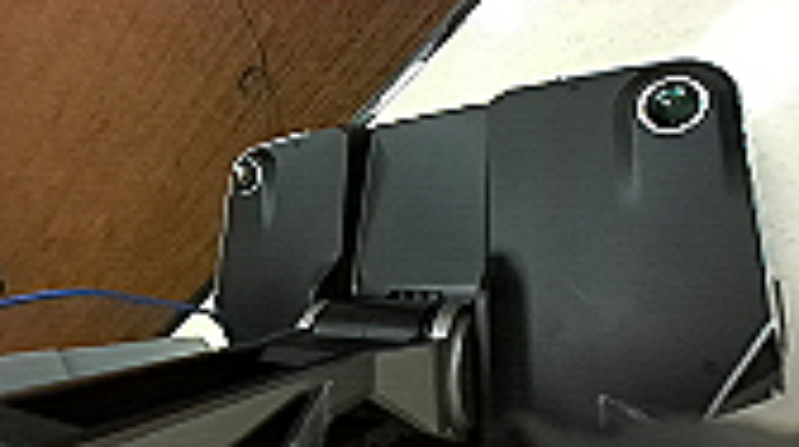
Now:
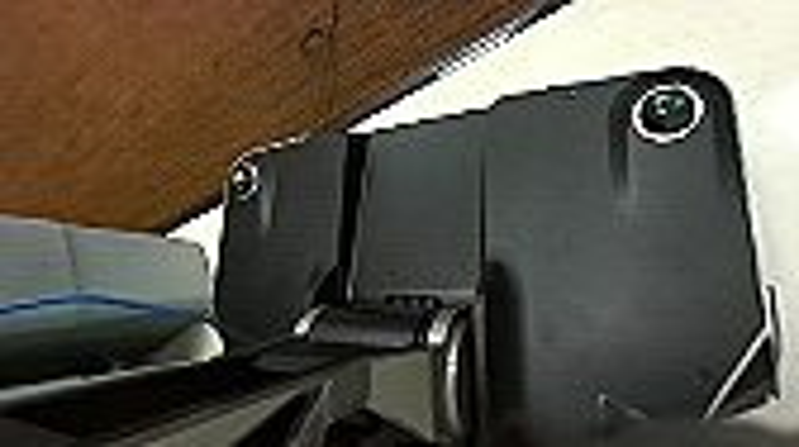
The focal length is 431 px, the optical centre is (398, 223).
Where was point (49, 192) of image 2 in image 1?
[40, 340]
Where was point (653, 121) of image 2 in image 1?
moved
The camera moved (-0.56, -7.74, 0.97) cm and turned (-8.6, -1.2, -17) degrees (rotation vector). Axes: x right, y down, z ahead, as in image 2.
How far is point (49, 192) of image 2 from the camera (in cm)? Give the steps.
Same point in image 1: (40, 340)
Lens distortion: small
Corrected for the turn = (40, 340) rotated by (8.6, 1.2, 17) degrees = (50, 168)
Parallax in y = 168 - 192 = -24 px
Pixels from centre = 168 - 223 = -55 px
Depth = (focal length · move down - pixels from centre · move ahead) / parallax = (431 · (-7.74) - (-55) · 0.97) / (-24) = (-3335.94 - (-53.35)) / (-24) = -3282.59 / (-24) = 136.8 cm
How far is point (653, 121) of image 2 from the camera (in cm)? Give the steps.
Same point in image 1: it moved, so can't triangulate
Depth ≈ 39.5 cm
